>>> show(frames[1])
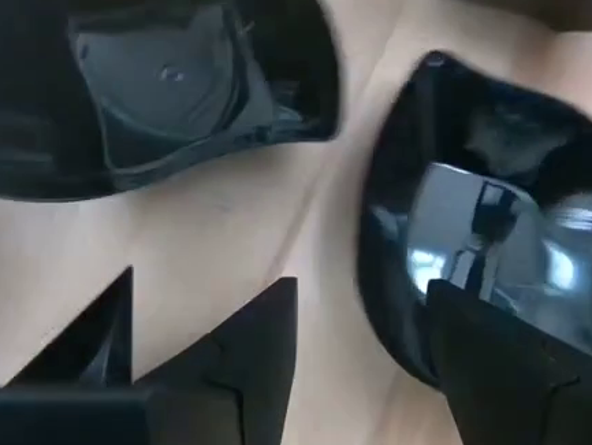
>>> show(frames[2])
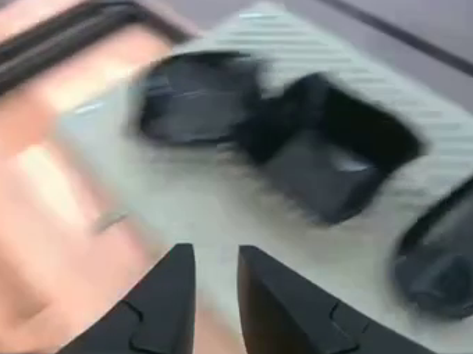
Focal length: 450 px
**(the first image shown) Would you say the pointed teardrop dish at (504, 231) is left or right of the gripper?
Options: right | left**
right

